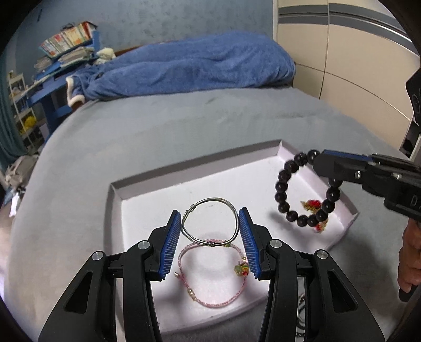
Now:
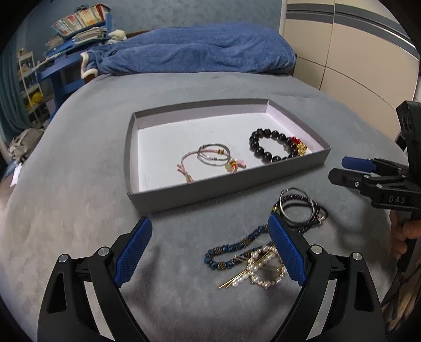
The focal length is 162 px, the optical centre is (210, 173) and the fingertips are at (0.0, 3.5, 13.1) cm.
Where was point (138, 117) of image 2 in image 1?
[118, 187]
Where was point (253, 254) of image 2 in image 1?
out of view
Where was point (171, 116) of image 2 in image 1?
[160, 181]
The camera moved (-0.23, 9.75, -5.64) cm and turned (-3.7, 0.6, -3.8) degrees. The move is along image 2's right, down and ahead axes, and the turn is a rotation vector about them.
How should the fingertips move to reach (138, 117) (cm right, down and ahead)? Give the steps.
Match in image 1: (118, 187)
Lens distortion: too large to triangulate
Depth ≈ 25.6 cm
Right of the camera ≈ -12.9 cm
Down from the camera ≈ -10.1 cm
From the fingertips = (right, down, depth) − fingertips = (-12.9, -10.1, 25.6) − (0.0, 3.5, 13.1) = (-12.9, -13.6, 12.5) cm
Is that point where the fingertips would close? no
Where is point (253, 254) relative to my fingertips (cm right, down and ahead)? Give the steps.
Match in image 1: out of view, so can't triangulate
Depth ≈ 12.4 cm
Right of the camera ≈ 3.7 cm
Down from the camera ≈ 7.0 cm
From the fingertips = (right, down, depth) − fingertips = (3.7, 7.0, 12.4) − (0.0, 3.5, 13.1) = (3.7, 3.5, -0.7) cm
Is that point where the fingertips would close? no
